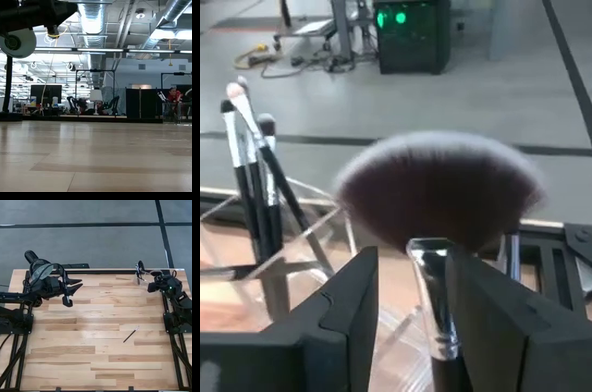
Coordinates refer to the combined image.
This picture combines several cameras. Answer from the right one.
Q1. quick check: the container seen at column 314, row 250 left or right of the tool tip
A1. left

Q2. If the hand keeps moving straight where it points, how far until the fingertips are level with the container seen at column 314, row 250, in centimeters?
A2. 6.4

